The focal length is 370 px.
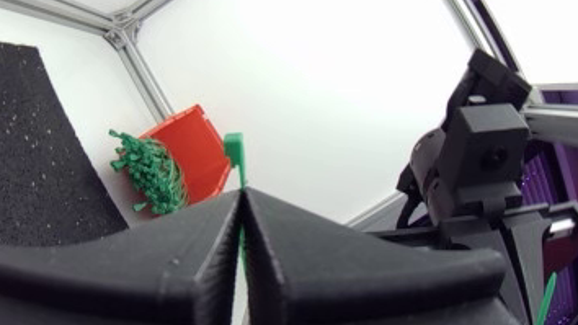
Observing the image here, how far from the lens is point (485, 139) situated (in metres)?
0.189

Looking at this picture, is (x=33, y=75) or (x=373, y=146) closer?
(x=33, y=75)

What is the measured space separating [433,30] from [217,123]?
22.34 inches

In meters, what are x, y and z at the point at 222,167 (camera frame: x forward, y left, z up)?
(0.728, 0.130, -0.011)

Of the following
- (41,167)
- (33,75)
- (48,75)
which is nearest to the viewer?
(41,167)

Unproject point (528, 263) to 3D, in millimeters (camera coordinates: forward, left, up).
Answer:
(164, -128, -59)

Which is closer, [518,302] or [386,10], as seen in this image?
[518,302]

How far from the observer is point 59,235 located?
0.344 metres

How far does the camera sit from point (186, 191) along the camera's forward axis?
0.642m

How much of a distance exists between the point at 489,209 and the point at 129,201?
1.627 ft

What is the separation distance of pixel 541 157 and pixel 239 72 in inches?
109.11

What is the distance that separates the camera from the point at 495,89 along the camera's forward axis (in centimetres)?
26.1

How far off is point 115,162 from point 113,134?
0.123ft

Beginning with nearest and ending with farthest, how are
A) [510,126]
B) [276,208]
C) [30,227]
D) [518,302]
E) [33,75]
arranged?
[276,208] → [518,302] → [510,126] → [30,227] → [33,75]

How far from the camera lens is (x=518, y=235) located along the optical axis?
0.177 meters

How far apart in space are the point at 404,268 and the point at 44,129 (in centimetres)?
48.0

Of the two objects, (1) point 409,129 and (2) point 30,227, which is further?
(1) point 409,129

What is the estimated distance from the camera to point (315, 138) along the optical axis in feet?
2.809

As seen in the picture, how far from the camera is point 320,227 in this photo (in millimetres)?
68

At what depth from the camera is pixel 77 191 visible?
0.412 m

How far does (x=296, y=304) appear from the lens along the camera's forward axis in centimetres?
4.0

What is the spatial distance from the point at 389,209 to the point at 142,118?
23.51 inches

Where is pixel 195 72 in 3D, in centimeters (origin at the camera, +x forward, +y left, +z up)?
(83.3, 22.1, 21.0)
